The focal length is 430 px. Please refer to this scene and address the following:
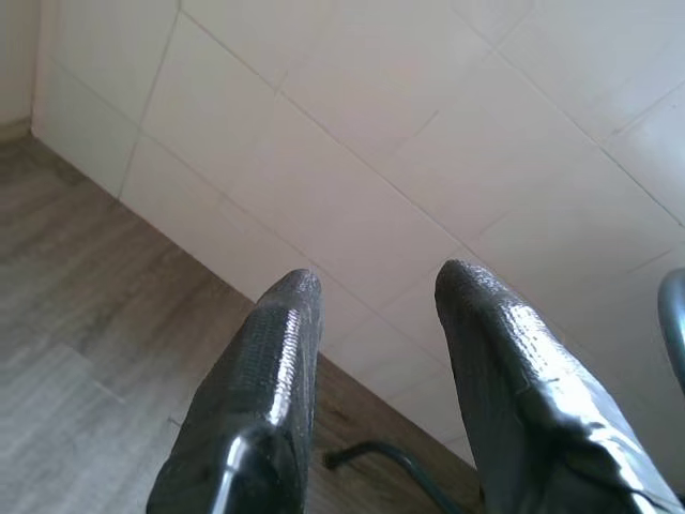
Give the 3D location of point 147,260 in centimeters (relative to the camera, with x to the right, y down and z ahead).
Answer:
(-38.3, 1.7, 84.5)

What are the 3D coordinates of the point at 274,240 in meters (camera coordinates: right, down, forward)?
(-0.126, -0.022, 0.799)

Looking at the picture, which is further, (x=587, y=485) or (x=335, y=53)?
(x=335, y=53)

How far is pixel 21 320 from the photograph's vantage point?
0.663 m

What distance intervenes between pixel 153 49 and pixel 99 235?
1.214ft

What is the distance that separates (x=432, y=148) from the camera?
605 millimetres

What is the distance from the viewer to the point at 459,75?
54.5cm

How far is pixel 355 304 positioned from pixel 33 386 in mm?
522

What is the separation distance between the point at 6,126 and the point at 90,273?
0.318 meters

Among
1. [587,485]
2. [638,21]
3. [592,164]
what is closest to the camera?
[587,485]

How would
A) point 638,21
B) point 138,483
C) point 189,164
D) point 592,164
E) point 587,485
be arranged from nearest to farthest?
1. point 587,485
2. point 638,21
3. point 592,164
4. point 138,483
5. point 189,164

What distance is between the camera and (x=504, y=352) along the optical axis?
2.54 inches

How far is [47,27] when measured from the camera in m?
0.702

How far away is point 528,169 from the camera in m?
0.585

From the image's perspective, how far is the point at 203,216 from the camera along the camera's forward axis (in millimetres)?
828

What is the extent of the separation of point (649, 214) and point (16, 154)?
1075mm

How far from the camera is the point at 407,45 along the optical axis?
0.543m

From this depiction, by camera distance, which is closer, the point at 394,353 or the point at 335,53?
the point at 335,53

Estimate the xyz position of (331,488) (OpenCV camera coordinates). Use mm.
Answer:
(-21, 436, 794)

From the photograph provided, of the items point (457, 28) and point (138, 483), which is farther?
point (138, 483)

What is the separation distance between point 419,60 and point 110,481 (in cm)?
71.1

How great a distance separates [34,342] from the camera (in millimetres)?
656

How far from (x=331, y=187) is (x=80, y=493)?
0.556 metres
